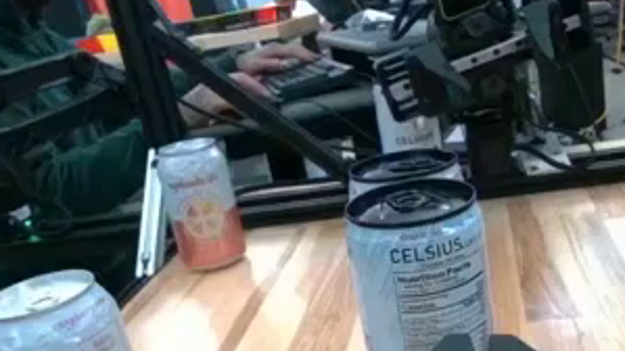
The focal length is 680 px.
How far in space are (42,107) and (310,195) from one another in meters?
0.399

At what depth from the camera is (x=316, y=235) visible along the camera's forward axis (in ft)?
2.389

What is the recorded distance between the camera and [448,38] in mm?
583

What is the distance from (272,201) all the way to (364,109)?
1.277 ft

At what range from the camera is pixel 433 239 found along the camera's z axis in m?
0.270

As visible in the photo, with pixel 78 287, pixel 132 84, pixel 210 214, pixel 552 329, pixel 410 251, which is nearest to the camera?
pixel 410 251

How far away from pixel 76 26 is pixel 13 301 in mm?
2552

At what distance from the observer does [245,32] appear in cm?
242.9

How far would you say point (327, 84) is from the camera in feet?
4.213

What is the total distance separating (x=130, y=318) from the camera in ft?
2.039

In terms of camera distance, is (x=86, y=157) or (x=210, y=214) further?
(x=86, y=157)

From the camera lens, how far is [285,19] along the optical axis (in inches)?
96.99

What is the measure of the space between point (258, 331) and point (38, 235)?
17.98 inches

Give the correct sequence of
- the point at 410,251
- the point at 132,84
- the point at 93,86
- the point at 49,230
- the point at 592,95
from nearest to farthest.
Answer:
the point at 410,251
the point at 592,95
the point at 132,84
the point at 49,230
the point at 93,86

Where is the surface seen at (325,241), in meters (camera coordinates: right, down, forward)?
(0.015, 0.068, 0.703)

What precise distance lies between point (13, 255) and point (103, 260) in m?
0.102

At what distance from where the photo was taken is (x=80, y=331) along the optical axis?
1.134 feet

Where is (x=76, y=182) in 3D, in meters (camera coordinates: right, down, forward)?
(-0.297, 0.013, 0.925)

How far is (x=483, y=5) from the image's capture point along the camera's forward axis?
577 millimetres

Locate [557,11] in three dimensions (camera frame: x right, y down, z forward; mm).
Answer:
(202, -136, 551)

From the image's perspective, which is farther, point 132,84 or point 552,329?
point 132,84

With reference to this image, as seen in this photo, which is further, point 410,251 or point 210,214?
point 210,214

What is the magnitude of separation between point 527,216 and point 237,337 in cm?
30.7
